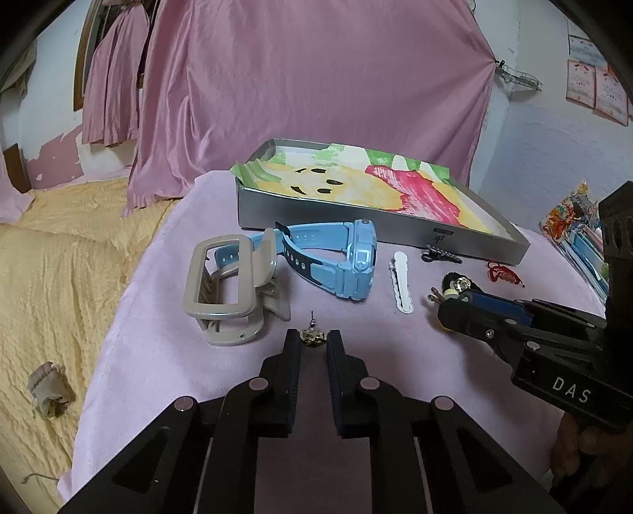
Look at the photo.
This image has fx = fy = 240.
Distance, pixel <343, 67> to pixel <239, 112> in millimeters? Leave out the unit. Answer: 458
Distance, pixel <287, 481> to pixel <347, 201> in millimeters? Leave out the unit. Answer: 258
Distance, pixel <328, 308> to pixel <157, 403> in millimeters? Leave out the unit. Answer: 112
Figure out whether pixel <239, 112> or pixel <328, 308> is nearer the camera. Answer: pixel <328, 308>
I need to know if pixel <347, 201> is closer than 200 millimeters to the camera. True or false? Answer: false
